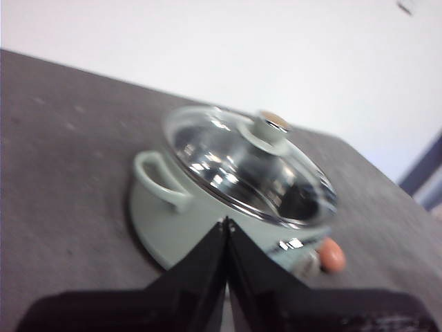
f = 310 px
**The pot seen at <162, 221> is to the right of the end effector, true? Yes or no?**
no

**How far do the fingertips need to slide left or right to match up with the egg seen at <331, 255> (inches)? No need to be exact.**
right by 6 in

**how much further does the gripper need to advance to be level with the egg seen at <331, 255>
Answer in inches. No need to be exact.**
approximately 12 in

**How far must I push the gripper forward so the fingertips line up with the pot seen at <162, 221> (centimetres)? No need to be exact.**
approximately 17 cm

